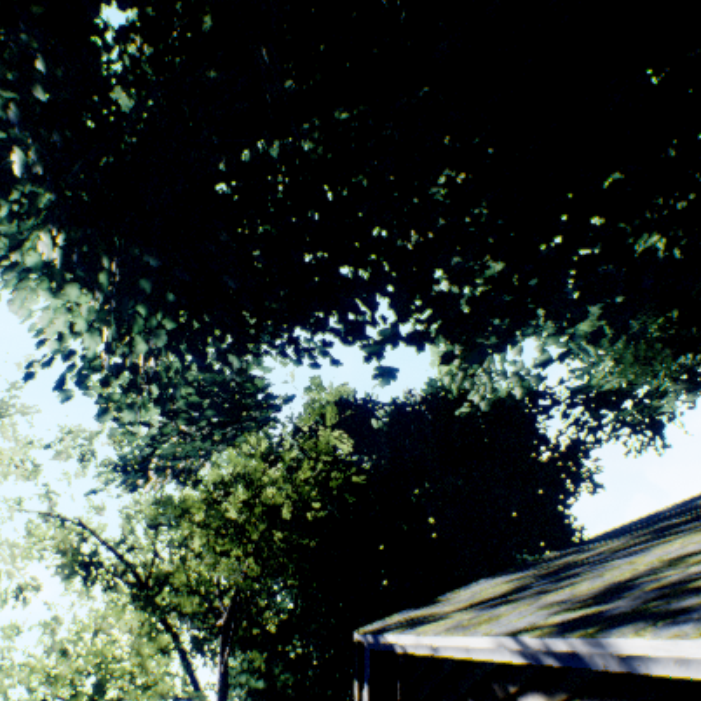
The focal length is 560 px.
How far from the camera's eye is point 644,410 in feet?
95.5

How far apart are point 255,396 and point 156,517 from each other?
1159cm

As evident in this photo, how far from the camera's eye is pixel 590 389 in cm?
3340

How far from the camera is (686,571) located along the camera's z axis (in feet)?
12.3

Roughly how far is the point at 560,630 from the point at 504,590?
104 inches

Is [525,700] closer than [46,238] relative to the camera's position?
No

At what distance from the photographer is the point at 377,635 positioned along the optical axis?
5767 mm

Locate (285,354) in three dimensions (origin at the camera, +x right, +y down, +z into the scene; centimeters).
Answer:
(-136, 13, 1090)

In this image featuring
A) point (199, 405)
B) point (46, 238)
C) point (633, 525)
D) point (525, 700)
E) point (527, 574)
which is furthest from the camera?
point (199, 405)

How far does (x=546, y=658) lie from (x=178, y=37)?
27.9 feet

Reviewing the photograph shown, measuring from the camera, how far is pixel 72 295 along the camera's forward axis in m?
4.42

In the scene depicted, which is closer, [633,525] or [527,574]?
[527,574]

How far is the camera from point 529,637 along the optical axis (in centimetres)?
341

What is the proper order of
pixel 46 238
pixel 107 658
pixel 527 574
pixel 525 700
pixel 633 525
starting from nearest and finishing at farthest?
pixel 46 238
pixel 525 700
pixel 527 574
pixel 633 525
pixel 107 658

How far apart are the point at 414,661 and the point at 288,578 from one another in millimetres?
24763

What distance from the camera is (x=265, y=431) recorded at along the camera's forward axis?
27.9 meters

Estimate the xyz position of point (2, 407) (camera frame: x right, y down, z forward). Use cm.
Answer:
(-1089, 178, 1607)

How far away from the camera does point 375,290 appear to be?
5.84 metres

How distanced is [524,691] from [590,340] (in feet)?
12.1

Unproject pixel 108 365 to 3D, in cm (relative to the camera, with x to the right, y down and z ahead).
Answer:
(-290, 19, 632)

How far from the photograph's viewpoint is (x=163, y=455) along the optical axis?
31.2 feet

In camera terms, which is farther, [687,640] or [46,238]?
[46,238]

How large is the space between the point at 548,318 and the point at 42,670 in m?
23.4
